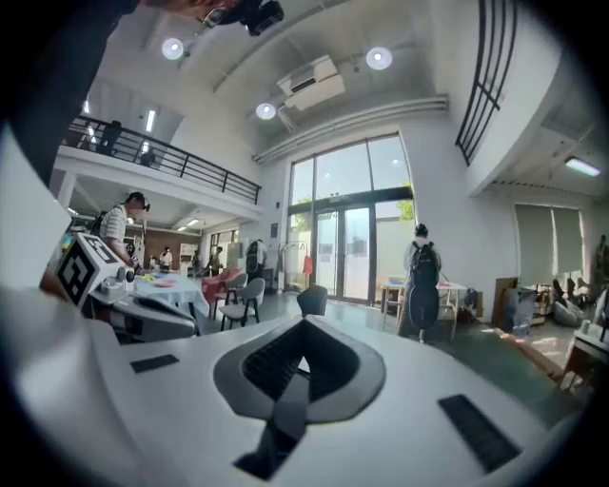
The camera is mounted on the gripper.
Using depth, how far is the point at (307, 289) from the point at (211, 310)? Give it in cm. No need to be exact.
roughly 200 cm
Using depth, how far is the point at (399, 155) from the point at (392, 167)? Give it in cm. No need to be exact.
roughly 44 cm
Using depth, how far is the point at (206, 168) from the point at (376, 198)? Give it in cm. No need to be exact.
roughly 465 cm
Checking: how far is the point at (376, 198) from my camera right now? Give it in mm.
3252 mm from the camera.
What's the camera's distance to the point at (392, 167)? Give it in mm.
Close to 3119 mm.
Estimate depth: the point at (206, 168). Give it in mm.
Around 3267 mm.
